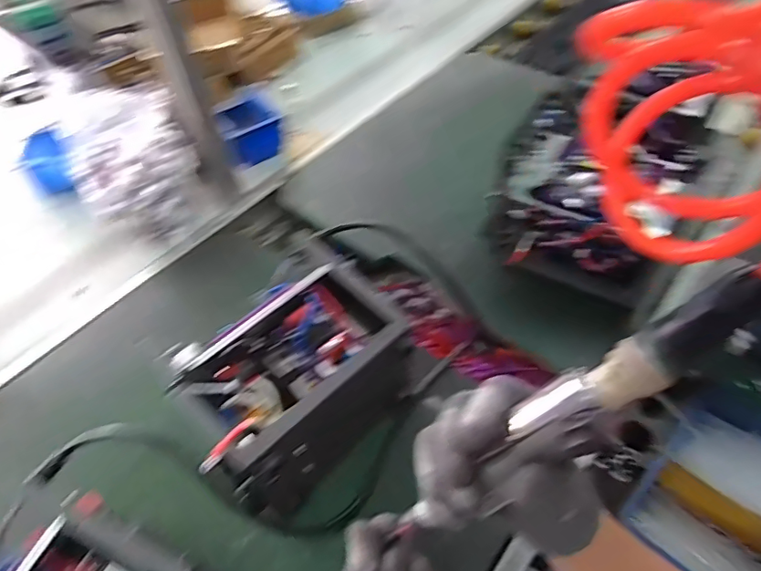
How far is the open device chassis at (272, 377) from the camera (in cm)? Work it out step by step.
Endpoints: (375, 290), (198, 470)
True size ≈ 27.2 cm
Apparent size = √((375 − 198)² + (470 − 290)²) = 252 px
Focal length ≈ 520 px
Depth = focal length × true size / apparent size = 520 × 27.2 / 252 = 56.1 cm
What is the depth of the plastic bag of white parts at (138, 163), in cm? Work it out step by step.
Endpoints: (152, 87), (152, 239)
True size ≈ 23.0 cm
Apparent size = 239 − 87 = 152 px
Depth = focal length × true size / apparent size = 520 × 23.0 / 152 = 78.7 cm
